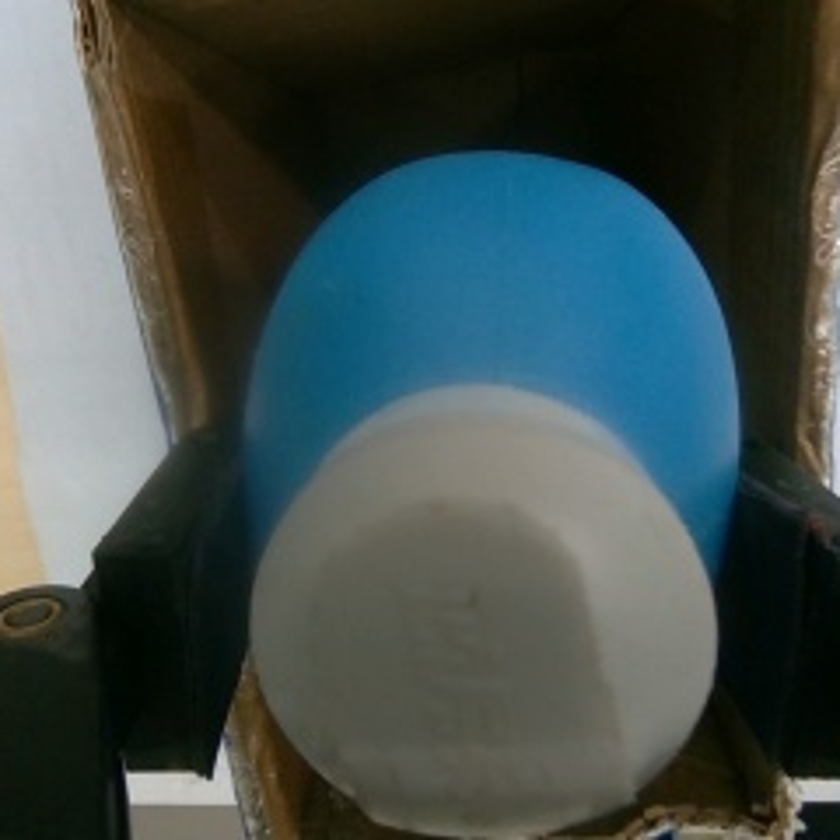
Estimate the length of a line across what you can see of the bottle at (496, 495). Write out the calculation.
True span ≈ 5.1 cm
Opposite edges: (246, 495), (729, 495)
Apparent span = 729 − 246 = 483 px
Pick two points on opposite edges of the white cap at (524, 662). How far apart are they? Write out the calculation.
True span ≈ 3.5 cm
Opposite edges: (327, 465), (643, 782)
Apparent span = √((643 − 327)² + (782 − 465)²) = 448 px
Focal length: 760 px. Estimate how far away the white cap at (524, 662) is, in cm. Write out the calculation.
Depth = focal length × true span / apparent span = 760 × 3.5 / 448 = 5.9 cm
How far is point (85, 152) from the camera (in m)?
0.261
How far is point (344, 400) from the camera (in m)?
0.072
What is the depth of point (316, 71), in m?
0.197
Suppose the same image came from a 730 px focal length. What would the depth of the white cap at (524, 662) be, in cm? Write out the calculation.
Depth = focal length × true span / apparent span = 730 × 3.5 / 448 = 5.7 cm
